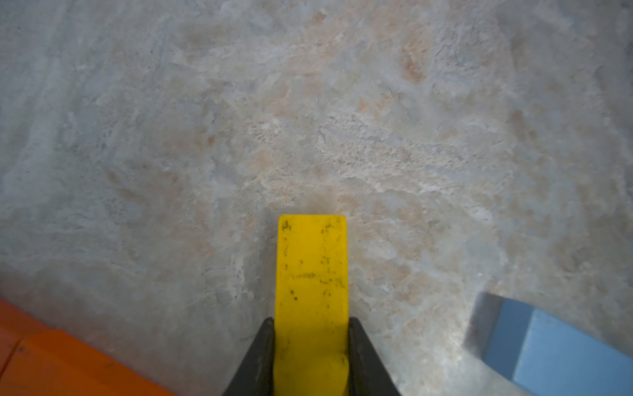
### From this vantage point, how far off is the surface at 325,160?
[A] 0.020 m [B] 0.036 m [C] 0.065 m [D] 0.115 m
[D] 0.115 m

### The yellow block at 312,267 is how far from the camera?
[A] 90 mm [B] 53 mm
[A] 90 mm

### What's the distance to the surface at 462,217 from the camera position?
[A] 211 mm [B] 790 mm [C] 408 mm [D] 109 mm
[D] 109 mm

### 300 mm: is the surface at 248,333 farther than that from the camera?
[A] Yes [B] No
[B] No

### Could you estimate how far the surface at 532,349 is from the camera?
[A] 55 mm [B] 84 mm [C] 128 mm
[B] 84 mm

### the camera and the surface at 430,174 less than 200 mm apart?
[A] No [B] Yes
[B] Yes

